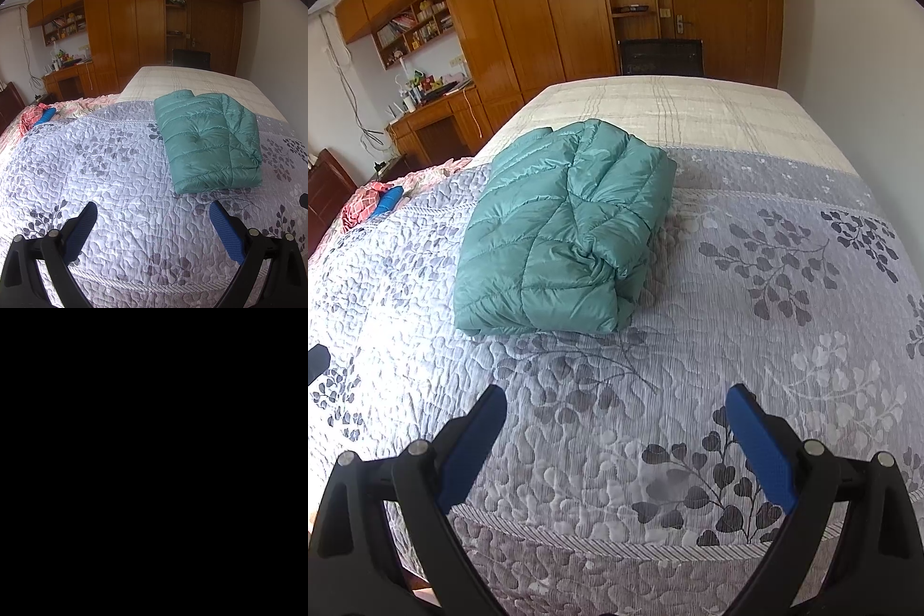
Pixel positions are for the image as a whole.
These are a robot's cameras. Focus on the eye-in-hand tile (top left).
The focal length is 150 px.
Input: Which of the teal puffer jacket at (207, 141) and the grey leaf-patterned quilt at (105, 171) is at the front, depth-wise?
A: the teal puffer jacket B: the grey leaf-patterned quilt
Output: A: the teal puffer jacket
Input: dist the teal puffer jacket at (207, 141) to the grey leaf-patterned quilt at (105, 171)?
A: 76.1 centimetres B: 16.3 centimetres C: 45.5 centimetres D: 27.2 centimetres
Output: D: 27.2 centimetres
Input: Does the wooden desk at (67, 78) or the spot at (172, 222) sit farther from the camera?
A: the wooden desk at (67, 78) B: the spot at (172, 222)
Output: A: the wooden desk at (67, 78)
